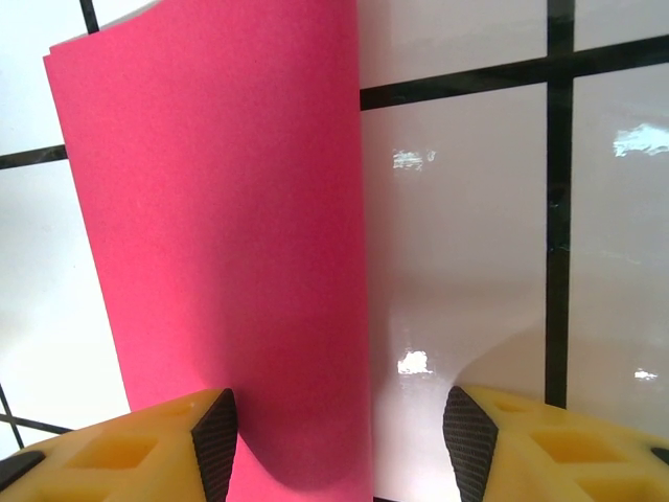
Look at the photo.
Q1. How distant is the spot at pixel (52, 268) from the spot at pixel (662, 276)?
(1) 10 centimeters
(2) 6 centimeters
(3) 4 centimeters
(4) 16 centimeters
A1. 4

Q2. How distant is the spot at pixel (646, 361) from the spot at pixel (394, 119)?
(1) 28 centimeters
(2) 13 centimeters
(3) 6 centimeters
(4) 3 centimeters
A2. 3

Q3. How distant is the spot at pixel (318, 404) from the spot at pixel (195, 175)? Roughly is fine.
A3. 6 centimeters

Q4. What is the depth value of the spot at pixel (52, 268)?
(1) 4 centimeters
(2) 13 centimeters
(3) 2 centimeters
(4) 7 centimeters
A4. 2

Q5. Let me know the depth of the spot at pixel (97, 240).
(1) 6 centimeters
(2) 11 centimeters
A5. 2

